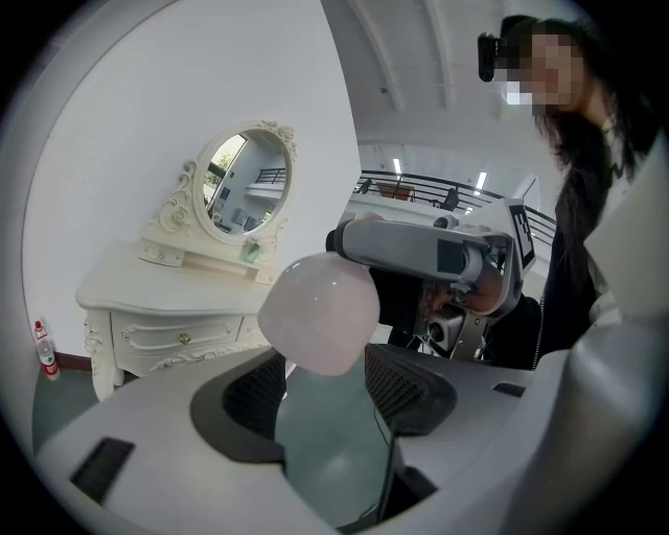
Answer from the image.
(1) Where along the depth axis is the spot at pixel [218, 166], counting from the camera?
(A) 146 mm
(B) 76 mm
(C) 545 mm
(D) 282 mm
Solution: C
(2) From the camera's point of view, which is nearer: the spot at pixel [216, 321] or the spot at pixel [402, 365]?
(A) the spot at pixel [216, 321]
(B) the spot at pixel [402, 365]
Solution: B
(3) please estimate depth for the spot at pixel [372, 193]
(A) 5601 mm
(B) 3540 mm
Solution: B
(4) Calculate the distance from the spot at pixel [218, 318] to the spot at pixel [402, 365].
(A) 356 mm
(B) 787 mm
(C) 530 mm
Solution: C
(5) The spot at pixel [218, 318] or the spot at pixel [249, 189]: which one is farther away from the camera?
(A) the spot at pixel [218, 318]
(B) the spot at pixel [249, 189]
Solution: B
